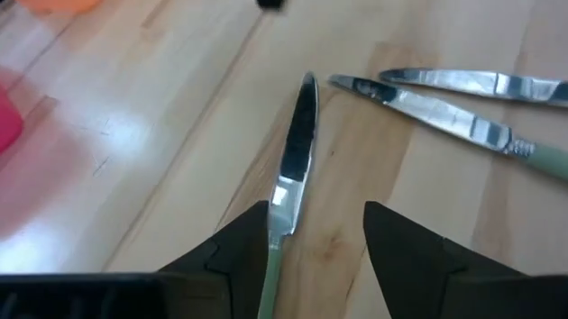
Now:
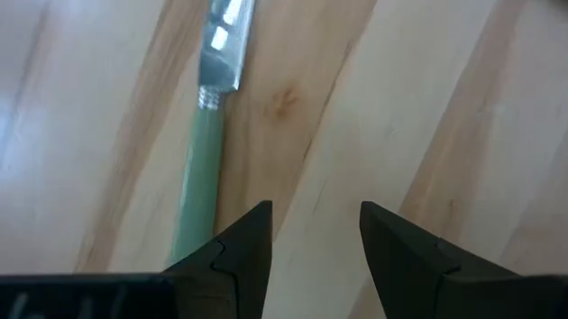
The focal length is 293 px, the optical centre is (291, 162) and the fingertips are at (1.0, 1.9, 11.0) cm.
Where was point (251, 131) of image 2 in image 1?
[302, 270]
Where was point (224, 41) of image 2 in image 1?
[284, 199]
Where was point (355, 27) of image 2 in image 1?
[387, 184]
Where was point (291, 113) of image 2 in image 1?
[336, 255]
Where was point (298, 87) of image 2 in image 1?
[342, 234]
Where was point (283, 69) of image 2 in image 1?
[330, 220]
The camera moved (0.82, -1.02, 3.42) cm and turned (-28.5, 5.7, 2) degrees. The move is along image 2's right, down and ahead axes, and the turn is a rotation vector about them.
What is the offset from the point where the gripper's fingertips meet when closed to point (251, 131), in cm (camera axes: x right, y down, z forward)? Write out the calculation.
Match in image 1: (302, 270)
Lens distortion: small
Corrected for the turn = (302, 270) rotated by (28.5, -5.7, -2) degrees = (273, 119)
Parallax in x = 273 - 251 = 22 px
Pixels from centre = 273 - 291 = -18 px
Depth = (focal length * move right - pixels from centre * move ahead) / parallax = (293 * 0.82 - (-18) * 3.42) / 22 = (240.26 - (-61.56)) / 22 = 301.82 / 22 = 13.7 cm
Right of the camera = (x - centre x) * depth / focal length = (251 - 291) * 13.7 / 293 = -1.9 cm
Down from the camera = (y - centre y) * depth / focal length = (131 - 162) * 13.7 / 293 = -1.4 cm
Offset = (right, down, depth) - fingertips = (-1.9, -1.4, 13.7) - (1.0, 1.9, 11.0) = (-2.9, -3.3, 2.7) cm
Would the fingertips close on that exact spot? no
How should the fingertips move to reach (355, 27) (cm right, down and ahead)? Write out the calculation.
Match in image 1: (387, 184)
Lens distortion: small
Corrected for the turn = (387, 184) rotated by (28.5, -5.7, -2) degrees = (361, 29)
Parallax in x = 361 - 355 = 6 px, too small to triangulate
Depth ≈ 12.0 cm
Right of the camera = (x - centre x) * depth / focal length = (355 - 291) * 12.0 / 293 = 2.6 cm
Down from the camera = (y - centre y) * depth / focal length = (27 - 162) * 12.0 / 293 = -5.5 cm
Offset = (right, down, depth) - fingertips = (2.6, -5.5, 12.0) - (1.0, 1.9, 11.0) = (1.6, -7.4, 1.0) cm
Would the fingertips close on that exact spot? no
